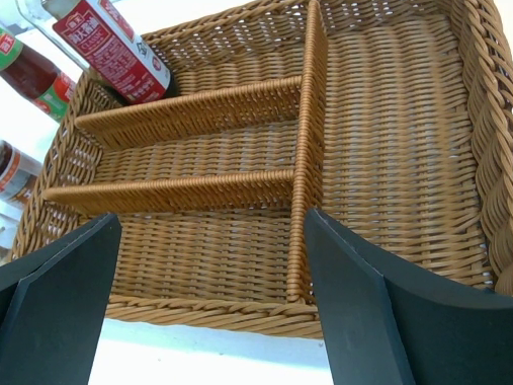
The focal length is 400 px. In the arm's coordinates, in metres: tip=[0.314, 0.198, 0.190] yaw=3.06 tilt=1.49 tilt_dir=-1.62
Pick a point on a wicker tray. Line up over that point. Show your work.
Wicker tray: at (432, 174)
Where the gripper would land: (303, 300)
Error right in the image: about 0.091 m
Error up in the image: about 0.087 m
Image right, in the arm's axes = (cos(yaw), sin(yaw)) = (cos(3.06), sin(3.06)) = (-0.997, 0.082)
Image up, in the arm's axes = (-sin(yaw), cos(yaw)) = (-0.082, -0.997)
Move = error right * image right + error up * image up = 0.091 * (-0.997, 0.082) + 0.087 * (-0.082, -0.997) = (-0.098, -0.079) m
Goal = tip + move = (0.314, 0.198) + (-0.098, -0.079) = (0.216, 0.119) m
Length of the move = sqrt((-0.098)^2 + (-0.079)^2) = 0.126 m
Lined up before the move (within 0.02 m)? 0.126 >= 0.02, so no
